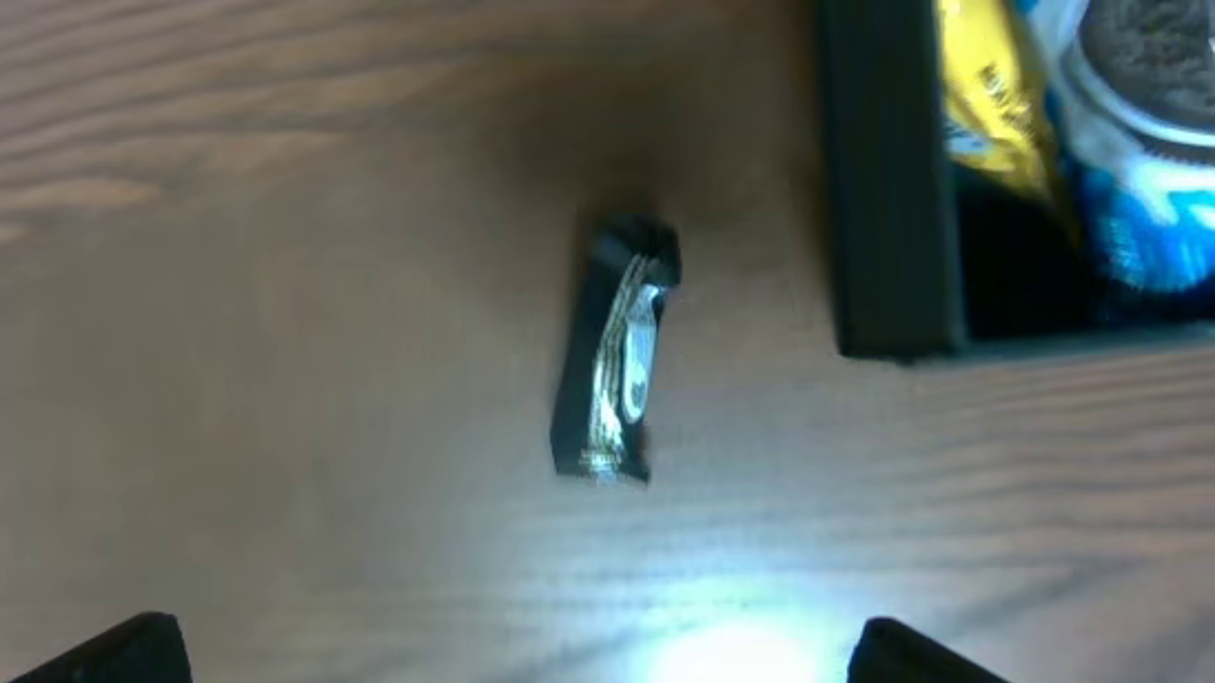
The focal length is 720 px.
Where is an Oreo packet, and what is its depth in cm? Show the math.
Location: (635, 267)
Edge pixels: (596, 477), (637, 216)
Apparent size = √((637 − 596)² + (477 − 216)²) = 264 px
Physical size ≈ 7.9 cm
Depth = focal length × physical size ÷ apparent size = 720 × 7.9 ÷ 264 = 21.5 cm
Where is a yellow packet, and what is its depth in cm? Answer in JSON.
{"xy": [1001, 136], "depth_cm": 16.2}
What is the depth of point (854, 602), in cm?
22.2
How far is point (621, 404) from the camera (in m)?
0.21
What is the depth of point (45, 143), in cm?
26.8
